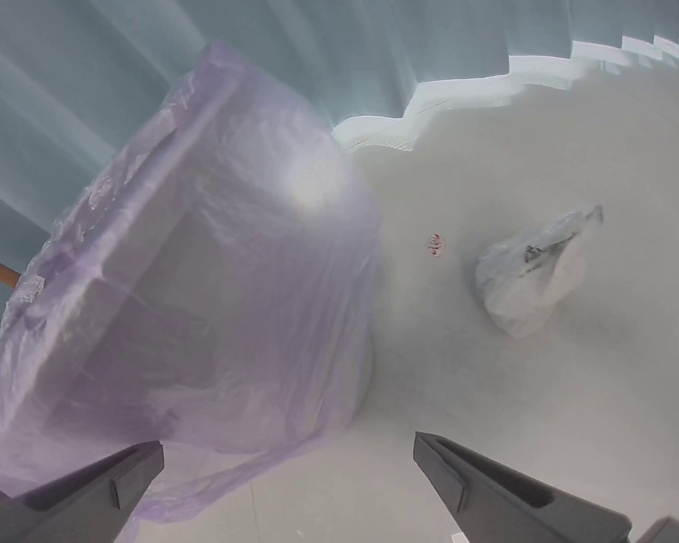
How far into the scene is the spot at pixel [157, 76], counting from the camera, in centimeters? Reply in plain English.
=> The distance from the camera to the spot at pixel [157, 76] is 31.6 centimeters.
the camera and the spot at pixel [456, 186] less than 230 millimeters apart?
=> no
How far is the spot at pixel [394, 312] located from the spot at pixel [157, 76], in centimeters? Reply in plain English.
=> Straight-line distance, the spot at pixel [394, 312] to the spot at pixel [157, 76]: 47.5 centimeters.
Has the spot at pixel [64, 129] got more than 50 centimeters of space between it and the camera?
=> no
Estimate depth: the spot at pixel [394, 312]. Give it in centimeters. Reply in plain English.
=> The spot at pixel [394, 312] sits 28.2 centimeters from the camera.
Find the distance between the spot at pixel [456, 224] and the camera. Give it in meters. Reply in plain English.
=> The depth of the spot at pixel [456, 224] is 0.316 meters.
